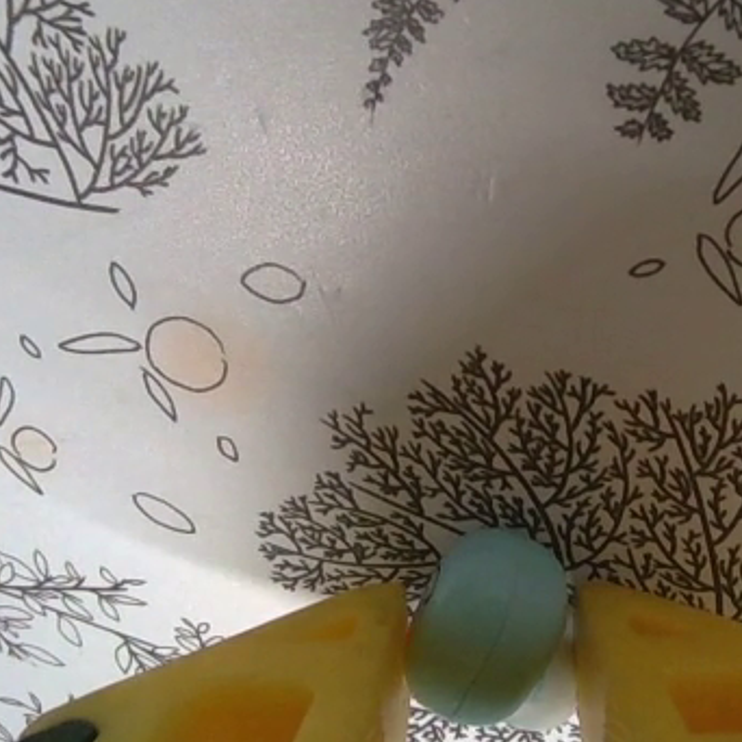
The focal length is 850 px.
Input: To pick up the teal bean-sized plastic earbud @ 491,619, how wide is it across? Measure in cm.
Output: 1.4 centimeters
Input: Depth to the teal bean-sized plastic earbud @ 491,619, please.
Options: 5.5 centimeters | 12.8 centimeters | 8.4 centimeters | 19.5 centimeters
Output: 8.4 centimeters
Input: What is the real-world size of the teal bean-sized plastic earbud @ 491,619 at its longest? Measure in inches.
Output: 0.8 inches
